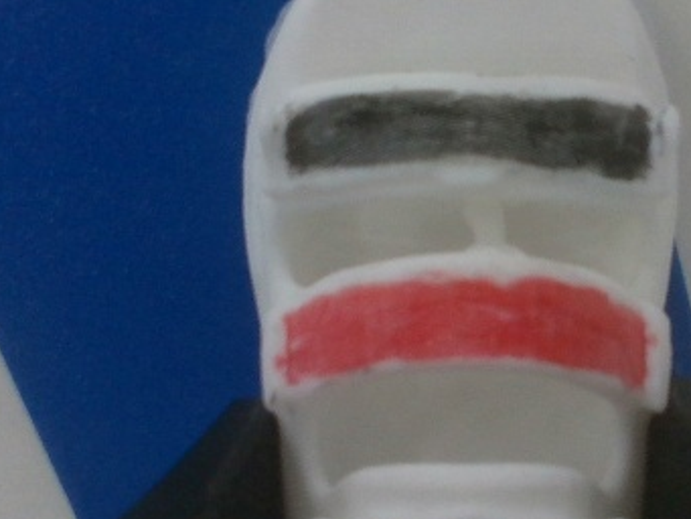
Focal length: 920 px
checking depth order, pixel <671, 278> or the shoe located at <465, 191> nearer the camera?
the shoe located at <465, 191>
